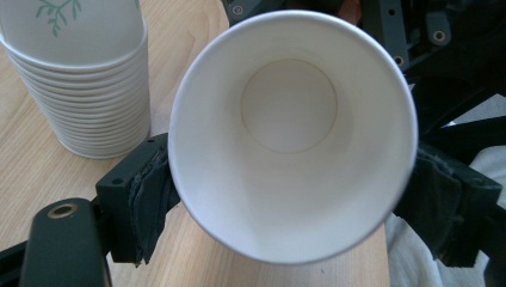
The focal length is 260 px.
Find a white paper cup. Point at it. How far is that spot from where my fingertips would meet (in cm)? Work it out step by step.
Where the fingertips would meet: pixel (276, 148), depth ≈ 11.2 cm
White paper cup: pixel (292, 147), depth ≈ 12.7 cm
Ahead = object depth − fingertip depth = 12.7 − 11.2 = 1.5 cm
Right of the fingertips ≈ 1.0 cm
Down from the fingertips ≈ 0.0 cm
Total distance = √(ahead² + right² + down²) = √(1.5² + 1.0² + 0.0²) = 1.8 cm
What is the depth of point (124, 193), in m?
0.065
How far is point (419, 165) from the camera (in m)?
0.079
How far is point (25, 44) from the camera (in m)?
0.121
